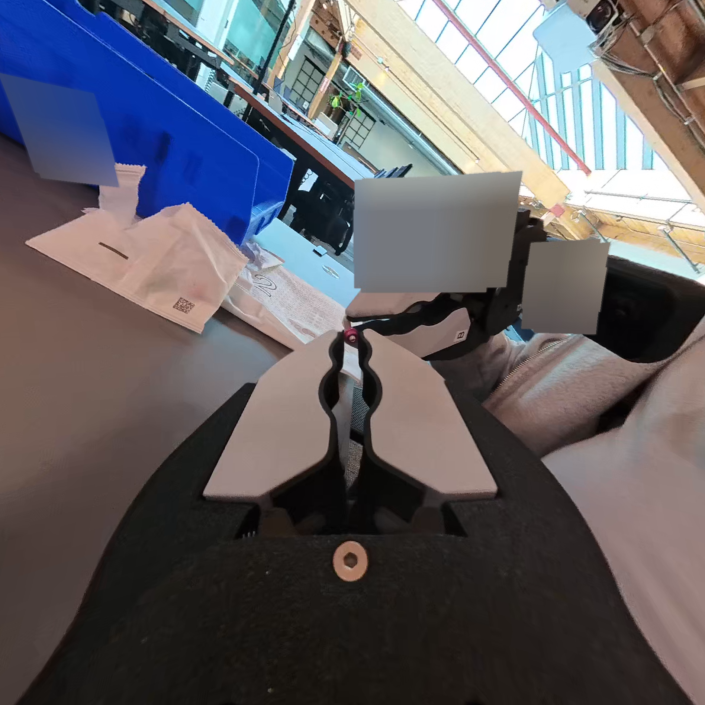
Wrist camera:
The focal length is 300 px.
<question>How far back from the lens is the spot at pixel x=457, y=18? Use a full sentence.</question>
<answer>The distance between the lens and the spot at pixel x=457, y=18 is 458.4 cm.</answer>
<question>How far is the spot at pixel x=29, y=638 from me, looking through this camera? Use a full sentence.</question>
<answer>The distance from the camera to the spot at pixel x=29, y=638 is 8.8 cm.</answer>
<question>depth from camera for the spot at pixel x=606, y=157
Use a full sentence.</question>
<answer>The spot at pixel x=606, y=157 sits 492.0 cm from the camera.</answer>
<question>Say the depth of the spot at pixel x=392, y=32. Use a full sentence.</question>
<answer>The spot at pixel x=392, y=32 sits 492.3 cm from the camera.</answer>
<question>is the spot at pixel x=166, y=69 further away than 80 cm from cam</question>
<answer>No.</answer>
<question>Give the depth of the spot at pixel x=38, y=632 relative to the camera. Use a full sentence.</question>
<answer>The spot at pixel x=38, y=632 appears at a camera distance of 9.0 cm.</answer>
